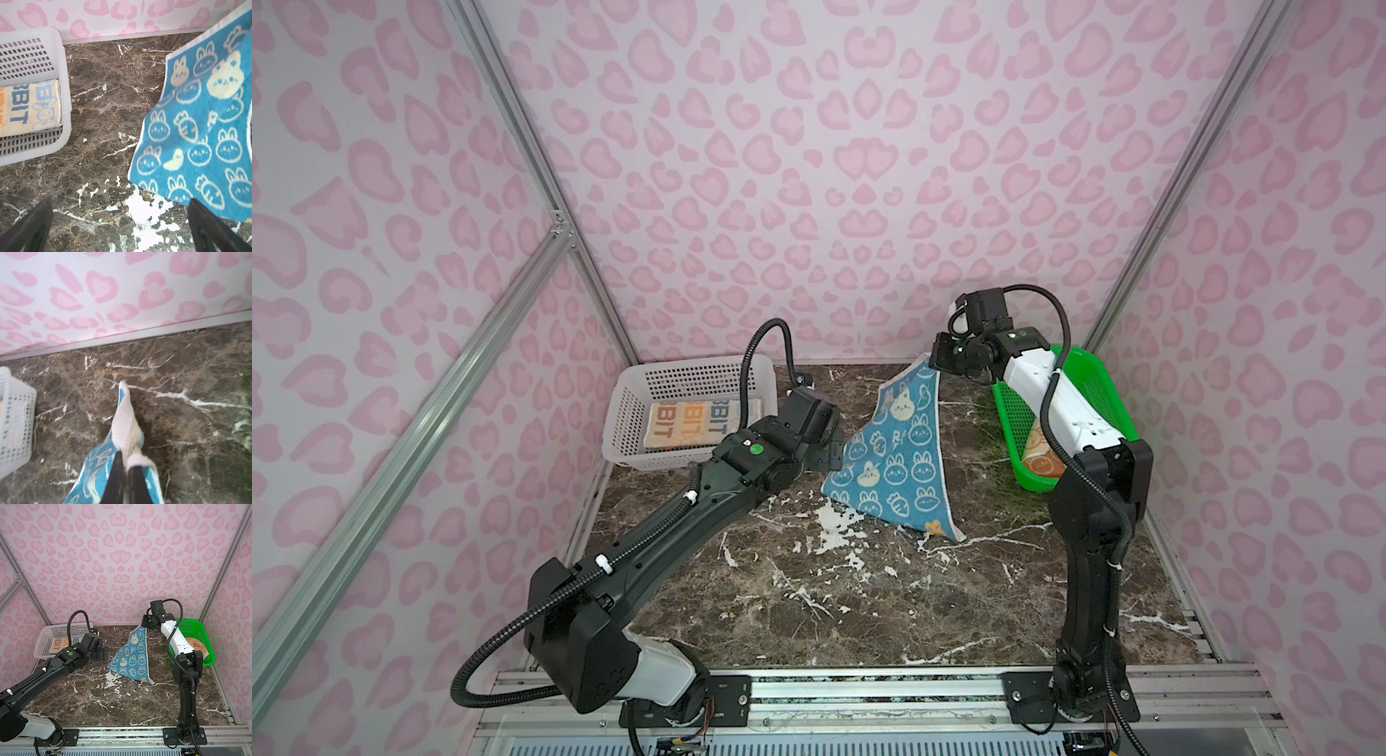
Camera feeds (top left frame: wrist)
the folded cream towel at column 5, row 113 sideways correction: 0.26 meters left
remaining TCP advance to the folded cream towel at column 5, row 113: 0.25 meters
